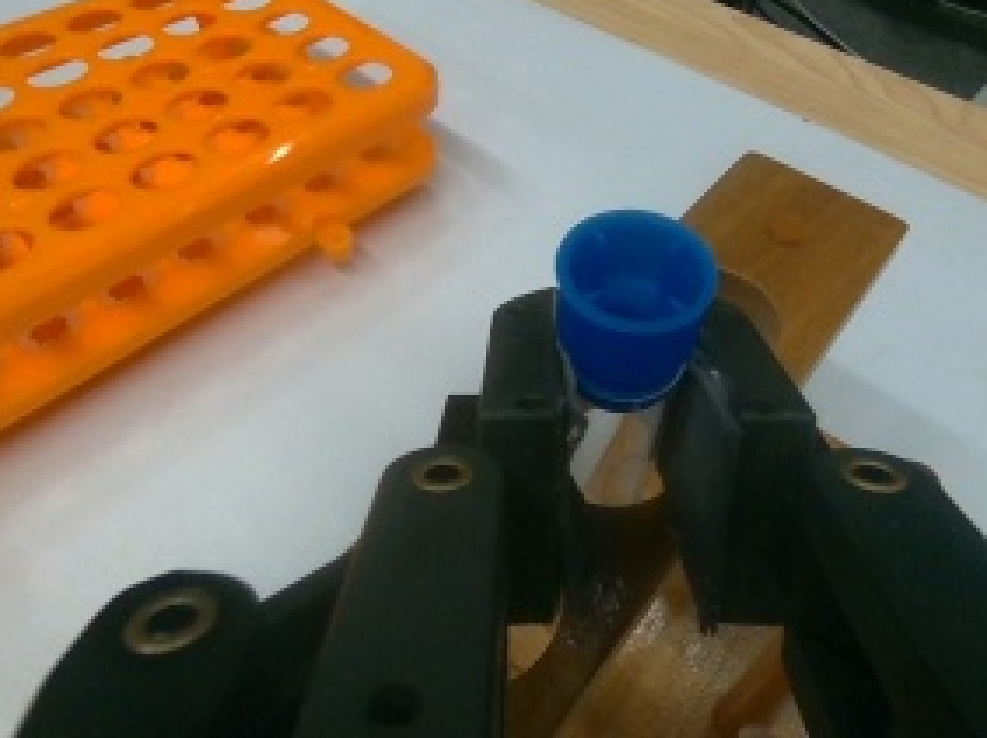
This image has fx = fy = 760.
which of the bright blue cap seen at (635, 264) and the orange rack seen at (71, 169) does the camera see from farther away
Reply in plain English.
Ranking the bright blue cap seen at (635, 264) and the orange rack seen at (71, 169) by depth, the farther comes out as the orange rack.
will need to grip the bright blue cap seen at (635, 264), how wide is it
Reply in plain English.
The width of the bright blue cap seen at (635, 264) is 1.3 cm.
